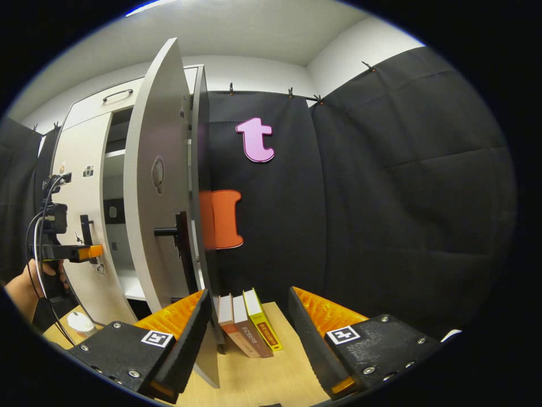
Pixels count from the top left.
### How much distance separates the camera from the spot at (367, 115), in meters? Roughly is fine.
0.60 m

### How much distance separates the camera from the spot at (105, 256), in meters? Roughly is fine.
0.26 m

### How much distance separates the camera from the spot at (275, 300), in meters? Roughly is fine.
0.80 m

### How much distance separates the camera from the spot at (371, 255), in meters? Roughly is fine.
0.63 m

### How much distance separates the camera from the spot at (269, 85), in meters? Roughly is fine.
0.90 m

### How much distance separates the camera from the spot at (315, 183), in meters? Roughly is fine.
0.86 m

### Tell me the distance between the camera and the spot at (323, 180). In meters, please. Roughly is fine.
0.87 m

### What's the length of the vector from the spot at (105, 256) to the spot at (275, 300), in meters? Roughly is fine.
0.79 m

